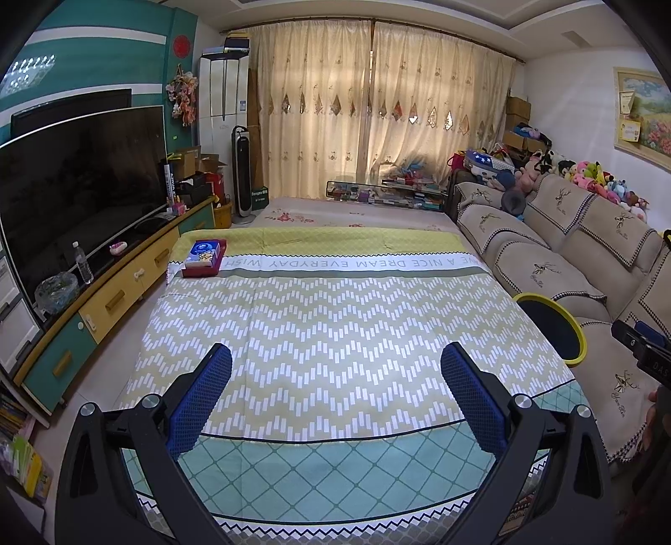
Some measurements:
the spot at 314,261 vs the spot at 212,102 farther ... The spot at 212,102
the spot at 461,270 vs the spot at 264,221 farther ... The spot at 264,221
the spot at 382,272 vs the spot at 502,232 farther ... The spot at 502,232
